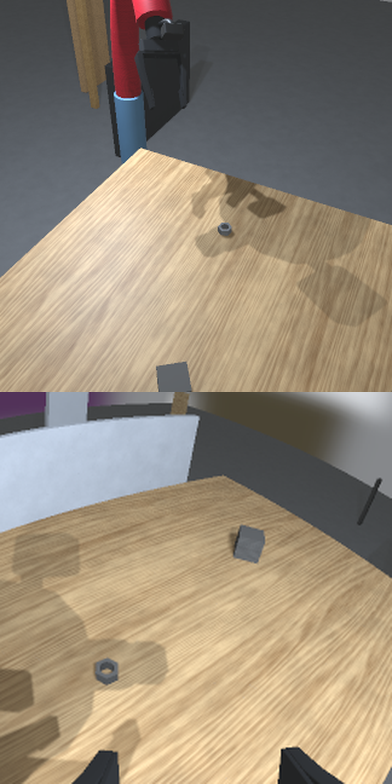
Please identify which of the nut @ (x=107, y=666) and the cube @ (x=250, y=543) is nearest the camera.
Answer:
the nut
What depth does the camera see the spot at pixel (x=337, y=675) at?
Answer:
447 mm, roughly.
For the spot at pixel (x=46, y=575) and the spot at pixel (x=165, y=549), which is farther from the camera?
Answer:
The spot at pixel (x=165, y=549) sits farther back.
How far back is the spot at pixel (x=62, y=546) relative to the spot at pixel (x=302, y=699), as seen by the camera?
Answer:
About 146 mm.
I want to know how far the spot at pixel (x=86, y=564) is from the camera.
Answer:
Maybe 527 mm.
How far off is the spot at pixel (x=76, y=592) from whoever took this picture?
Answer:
About 474 mm.
